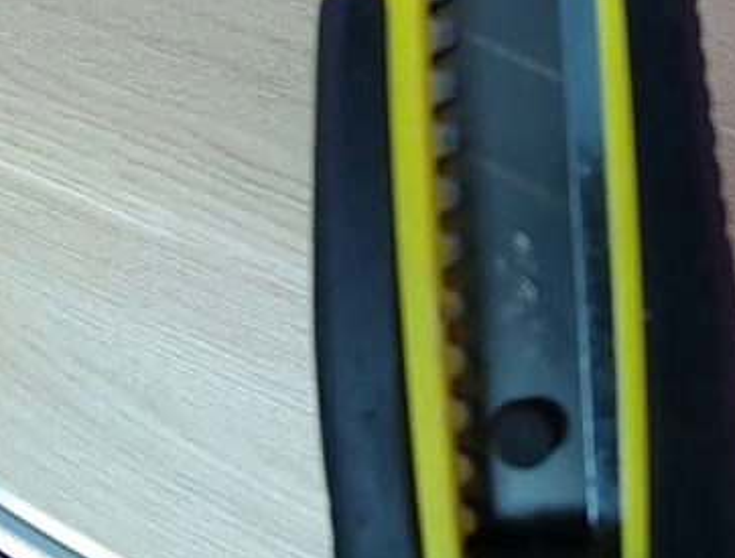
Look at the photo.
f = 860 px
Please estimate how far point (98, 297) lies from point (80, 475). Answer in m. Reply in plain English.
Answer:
Best guess: 0.058 m.
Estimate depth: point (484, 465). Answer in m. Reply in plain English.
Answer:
That's 0.063 m.
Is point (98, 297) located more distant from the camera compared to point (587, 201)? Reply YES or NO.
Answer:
YES
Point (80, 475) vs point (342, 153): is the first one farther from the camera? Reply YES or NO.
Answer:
YES
